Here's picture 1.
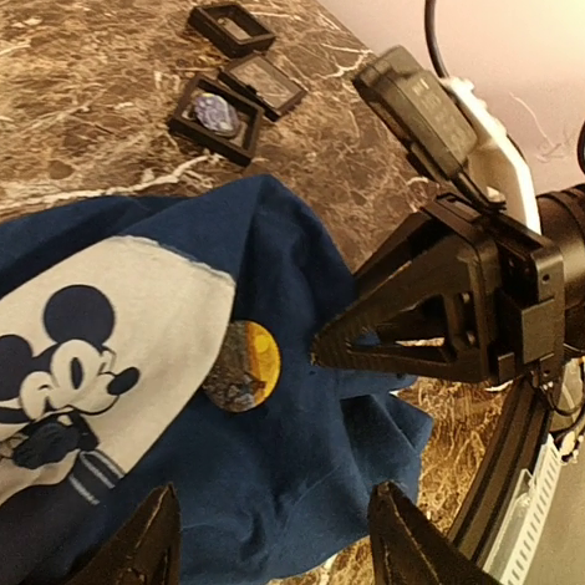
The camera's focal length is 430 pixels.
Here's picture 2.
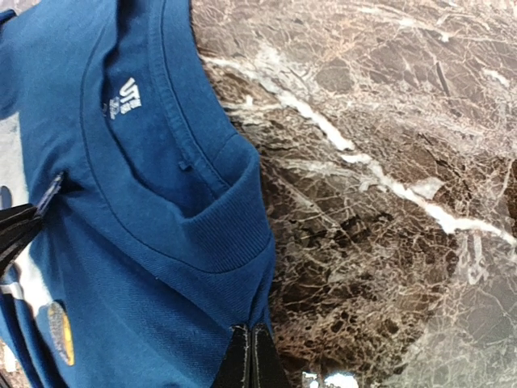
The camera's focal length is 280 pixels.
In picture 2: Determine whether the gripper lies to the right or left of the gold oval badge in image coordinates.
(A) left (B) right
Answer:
(B) right
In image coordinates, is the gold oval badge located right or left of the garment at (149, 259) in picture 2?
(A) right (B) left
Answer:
(B) left
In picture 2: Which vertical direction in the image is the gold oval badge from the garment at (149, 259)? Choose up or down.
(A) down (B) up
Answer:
(A) down
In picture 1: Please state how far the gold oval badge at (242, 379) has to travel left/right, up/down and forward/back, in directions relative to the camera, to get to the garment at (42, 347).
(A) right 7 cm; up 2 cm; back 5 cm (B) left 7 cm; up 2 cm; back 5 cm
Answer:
(B) left 7 cm; up 2 cm; back 5 cm
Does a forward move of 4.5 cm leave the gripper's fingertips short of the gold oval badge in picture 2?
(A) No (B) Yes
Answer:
(A) No
